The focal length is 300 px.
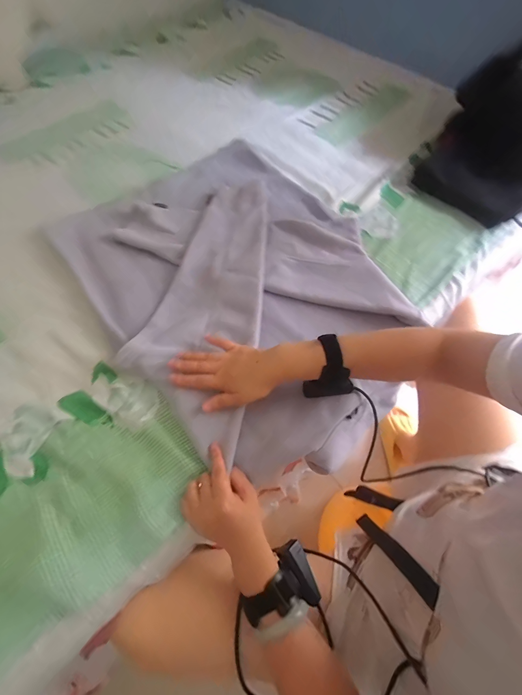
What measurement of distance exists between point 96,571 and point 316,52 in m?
1.249

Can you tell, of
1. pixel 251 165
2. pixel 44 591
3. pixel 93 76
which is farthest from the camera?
pixel 93 76

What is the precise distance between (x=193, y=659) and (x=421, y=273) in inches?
26.52

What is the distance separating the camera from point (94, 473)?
412 mm

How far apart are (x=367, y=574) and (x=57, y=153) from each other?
3.499 feet

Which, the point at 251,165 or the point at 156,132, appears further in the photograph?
the point at 156,132

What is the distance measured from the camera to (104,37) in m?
0.969

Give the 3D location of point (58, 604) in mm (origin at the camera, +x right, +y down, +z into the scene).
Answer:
(-228, 289, 339)

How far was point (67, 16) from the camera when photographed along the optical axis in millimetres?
907

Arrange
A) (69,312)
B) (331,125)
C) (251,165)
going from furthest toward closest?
(331,125) > (251,165) > (69,312)

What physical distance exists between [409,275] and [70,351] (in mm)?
613

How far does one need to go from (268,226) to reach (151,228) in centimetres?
23.5

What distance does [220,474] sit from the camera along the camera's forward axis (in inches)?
15.28

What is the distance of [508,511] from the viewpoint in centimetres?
27.6

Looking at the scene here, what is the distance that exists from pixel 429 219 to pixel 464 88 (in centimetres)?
32.5

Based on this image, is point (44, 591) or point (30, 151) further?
point (30, 151)

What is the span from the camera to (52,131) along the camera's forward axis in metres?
0.741

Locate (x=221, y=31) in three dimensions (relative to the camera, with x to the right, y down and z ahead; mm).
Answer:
(-134, -1083, 1034)

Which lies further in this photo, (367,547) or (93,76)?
(93,76)

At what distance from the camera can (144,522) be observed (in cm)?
37.5

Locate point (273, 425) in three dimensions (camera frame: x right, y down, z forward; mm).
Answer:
(18, 112, 429)

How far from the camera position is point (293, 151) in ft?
2.441

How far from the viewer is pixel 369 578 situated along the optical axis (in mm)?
403
